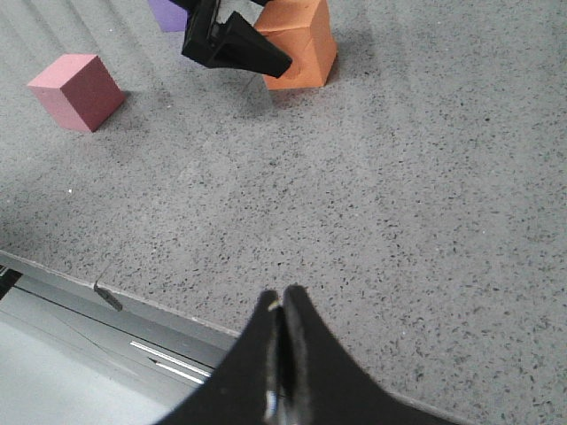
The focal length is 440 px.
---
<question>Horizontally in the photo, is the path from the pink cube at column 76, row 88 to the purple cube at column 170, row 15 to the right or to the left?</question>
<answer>Right</answer>
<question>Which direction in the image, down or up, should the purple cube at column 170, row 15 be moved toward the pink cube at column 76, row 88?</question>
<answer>Down</answer>
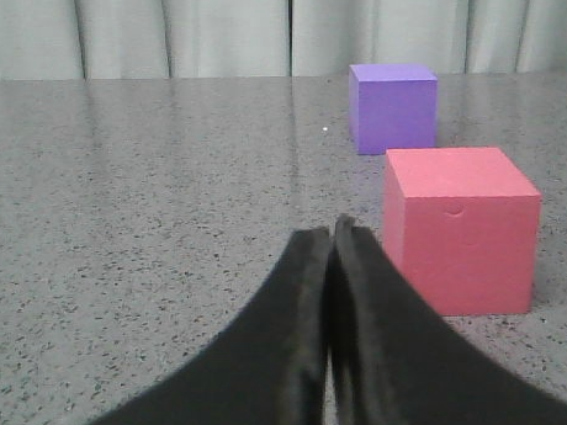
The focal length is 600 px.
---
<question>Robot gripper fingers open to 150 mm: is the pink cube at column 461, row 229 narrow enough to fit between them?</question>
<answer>Yep</answer>
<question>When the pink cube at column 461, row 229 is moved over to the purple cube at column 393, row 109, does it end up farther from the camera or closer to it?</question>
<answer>Farther</answer>
